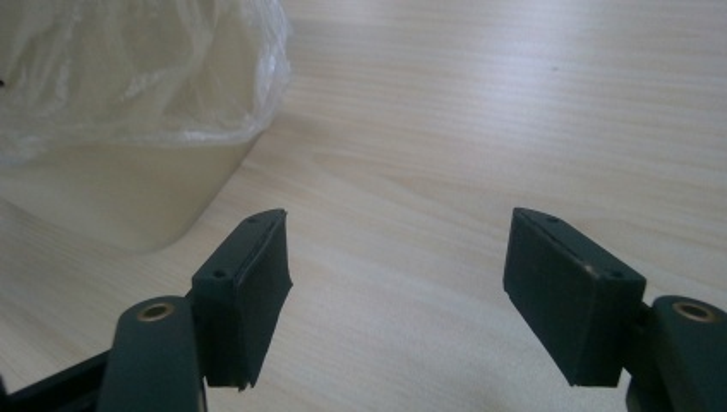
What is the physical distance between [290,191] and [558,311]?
16.3 cm

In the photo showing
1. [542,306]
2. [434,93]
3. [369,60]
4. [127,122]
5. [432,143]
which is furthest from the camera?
[369,60]

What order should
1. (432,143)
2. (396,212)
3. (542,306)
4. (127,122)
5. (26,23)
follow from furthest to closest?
(432,143)
(396,212)
(127,122)
(26,23)
(542,306)

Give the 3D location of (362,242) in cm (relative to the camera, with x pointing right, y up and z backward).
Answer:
(0.0, -1.8, -18.7)

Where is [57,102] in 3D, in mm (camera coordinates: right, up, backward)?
(-110, 38, -133)

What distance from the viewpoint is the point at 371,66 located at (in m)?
0.276

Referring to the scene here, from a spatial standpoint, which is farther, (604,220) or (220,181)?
(220,181)

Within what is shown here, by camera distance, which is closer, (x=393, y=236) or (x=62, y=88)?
(x=62, y=88)

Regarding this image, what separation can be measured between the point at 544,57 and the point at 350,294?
8.11 inches

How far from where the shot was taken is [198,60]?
0.582 feet

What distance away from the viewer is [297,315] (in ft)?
0.559

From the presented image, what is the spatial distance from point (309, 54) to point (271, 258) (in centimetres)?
25.3

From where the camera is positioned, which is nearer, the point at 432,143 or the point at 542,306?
the point at 542,306

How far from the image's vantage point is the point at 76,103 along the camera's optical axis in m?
0.138

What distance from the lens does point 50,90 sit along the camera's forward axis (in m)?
0.130

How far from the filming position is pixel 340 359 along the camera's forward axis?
0.510ft

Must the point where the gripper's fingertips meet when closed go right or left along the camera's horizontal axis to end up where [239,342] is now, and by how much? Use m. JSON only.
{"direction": "left", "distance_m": 0.032}

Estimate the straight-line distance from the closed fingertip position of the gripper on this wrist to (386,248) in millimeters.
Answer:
71

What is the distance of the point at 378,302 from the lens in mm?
166

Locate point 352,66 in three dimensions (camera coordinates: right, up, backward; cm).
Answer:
(-0.7, 10.7, -28.0)

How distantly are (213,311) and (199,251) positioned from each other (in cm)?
14.7

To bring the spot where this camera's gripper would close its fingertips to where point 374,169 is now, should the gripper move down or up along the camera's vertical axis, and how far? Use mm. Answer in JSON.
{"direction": "up", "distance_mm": 30}

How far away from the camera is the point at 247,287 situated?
0.236 ft

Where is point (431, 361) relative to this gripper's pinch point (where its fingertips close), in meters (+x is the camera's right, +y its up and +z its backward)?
(0.019, -0.053, -0.036)

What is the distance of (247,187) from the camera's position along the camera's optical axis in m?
0.224

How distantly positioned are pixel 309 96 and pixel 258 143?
0.052 meters

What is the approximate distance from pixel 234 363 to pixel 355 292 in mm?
104
